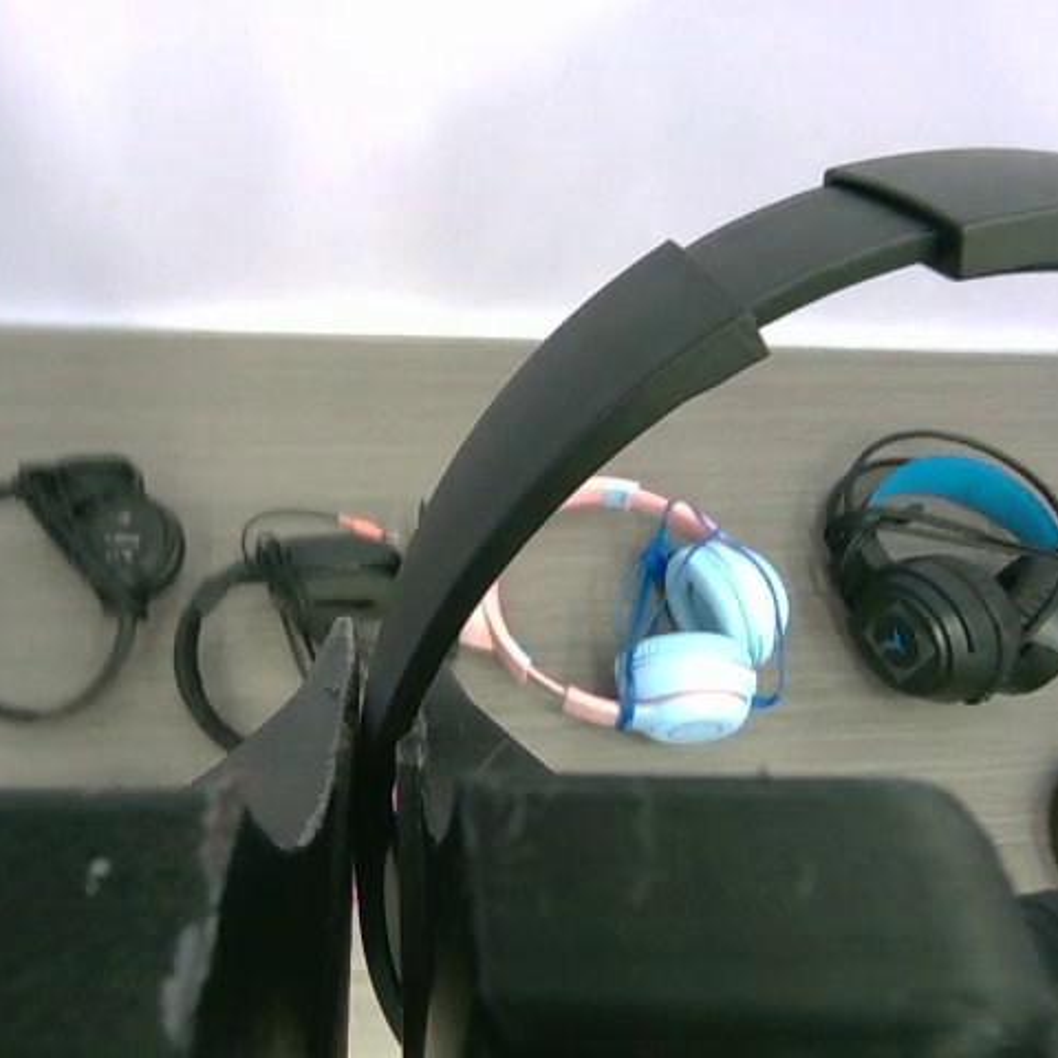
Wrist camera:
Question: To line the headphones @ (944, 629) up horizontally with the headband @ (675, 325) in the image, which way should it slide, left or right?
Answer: left

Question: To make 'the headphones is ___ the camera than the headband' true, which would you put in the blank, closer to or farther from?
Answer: farther from

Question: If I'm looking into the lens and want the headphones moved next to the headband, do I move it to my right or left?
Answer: right

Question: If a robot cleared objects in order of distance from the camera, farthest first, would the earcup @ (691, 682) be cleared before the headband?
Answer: yes

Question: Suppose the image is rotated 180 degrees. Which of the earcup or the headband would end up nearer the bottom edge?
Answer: the headband

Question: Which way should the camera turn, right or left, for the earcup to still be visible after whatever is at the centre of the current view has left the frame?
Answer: right

